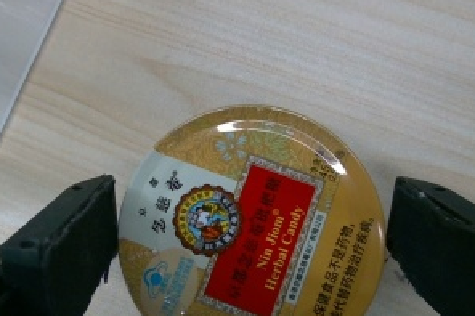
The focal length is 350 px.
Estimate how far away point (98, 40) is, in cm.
12.4
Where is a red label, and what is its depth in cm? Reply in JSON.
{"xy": [247, 276], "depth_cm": 9.0}
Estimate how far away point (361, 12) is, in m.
0.12
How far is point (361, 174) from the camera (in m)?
0.09
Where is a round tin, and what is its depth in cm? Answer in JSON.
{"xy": [252, 217], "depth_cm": 9.1}
